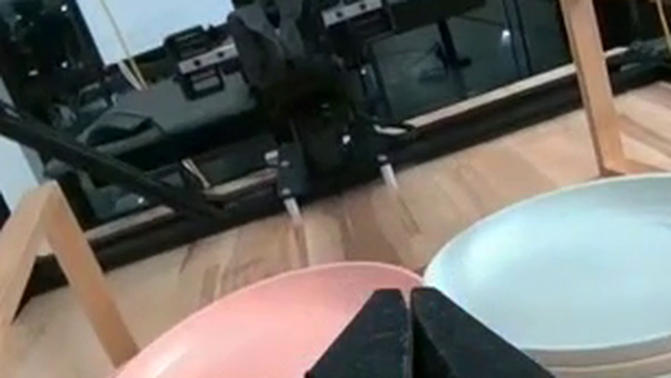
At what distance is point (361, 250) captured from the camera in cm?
60.3

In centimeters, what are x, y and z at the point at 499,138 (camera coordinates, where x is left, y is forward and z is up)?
(-17.3, 75.2, 5.3)

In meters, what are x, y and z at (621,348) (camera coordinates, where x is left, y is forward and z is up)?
(-0.121, 0.299, -0.067)

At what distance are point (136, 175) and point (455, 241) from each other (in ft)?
1.35

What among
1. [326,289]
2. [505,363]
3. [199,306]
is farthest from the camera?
[199,306]

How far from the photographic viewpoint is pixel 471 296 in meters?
0.44

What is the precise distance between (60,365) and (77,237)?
0.757 ft

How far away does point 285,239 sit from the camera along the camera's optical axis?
0.68 meters

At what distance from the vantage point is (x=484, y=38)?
11.425 ft

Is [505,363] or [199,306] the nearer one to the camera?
[505,363]

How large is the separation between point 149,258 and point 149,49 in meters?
2.44

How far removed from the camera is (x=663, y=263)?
0.42 meters

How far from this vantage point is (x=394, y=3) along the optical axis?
105.5 centimetres

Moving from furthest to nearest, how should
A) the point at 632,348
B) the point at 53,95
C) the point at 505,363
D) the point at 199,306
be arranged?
the point at 53,95, the point at 199,306, the point at 632,348, the point at 505,363

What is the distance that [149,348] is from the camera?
0.41 meters

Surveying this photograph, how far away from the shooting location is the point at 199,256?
71.3 cm

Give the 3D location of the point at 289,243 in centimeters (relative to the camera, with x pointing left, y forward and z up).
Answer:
(4.3, 67.2, -5.1)

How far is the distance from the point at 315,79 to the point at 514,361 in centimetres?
65.9

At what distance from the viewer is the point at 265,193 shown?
77.5 centimetres

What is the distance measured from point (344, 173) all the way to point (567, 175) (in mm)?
240

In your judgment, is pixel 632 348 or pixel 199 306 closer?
pixel 632 348

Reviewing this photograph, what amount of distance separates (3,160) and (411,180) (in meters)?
0.46

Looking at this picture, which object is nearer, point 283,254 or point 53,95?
point 283,254
